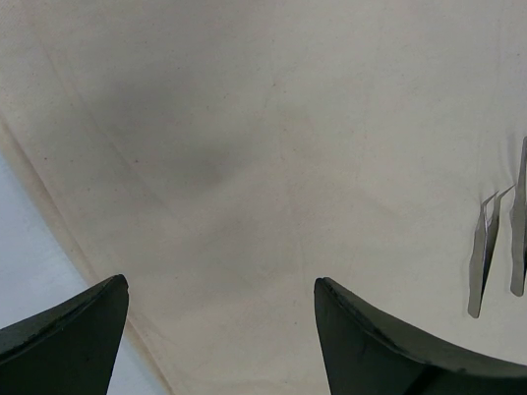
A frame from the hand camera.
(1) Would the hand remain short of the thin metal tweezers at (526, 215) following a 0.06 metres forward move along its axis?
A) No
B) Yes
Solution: B
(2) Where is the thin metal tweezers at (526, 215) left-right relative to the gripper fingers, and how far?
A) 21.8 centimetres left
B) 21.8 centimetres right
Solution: B
